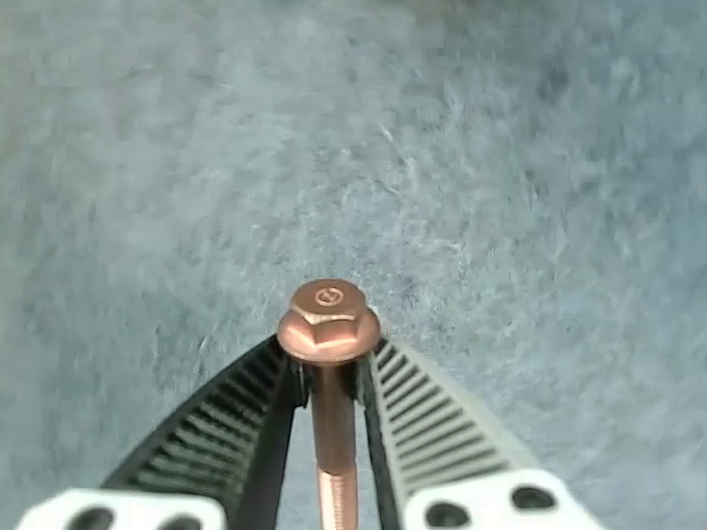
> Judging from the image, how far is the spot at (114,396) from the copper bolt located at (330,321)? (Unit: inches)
~7.8 in
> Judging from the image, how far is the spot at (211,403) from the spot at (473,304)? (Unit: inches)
~5.6 in
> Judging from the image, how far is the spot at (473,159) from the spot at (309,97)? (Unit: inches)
~2.7 in
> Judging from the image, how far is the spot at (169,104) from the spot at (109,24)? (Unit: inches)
~1.6 in
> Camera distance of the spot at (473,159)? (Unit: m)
~0.208 m
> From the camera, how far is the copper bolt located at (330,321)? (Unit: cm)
~11.6 cm
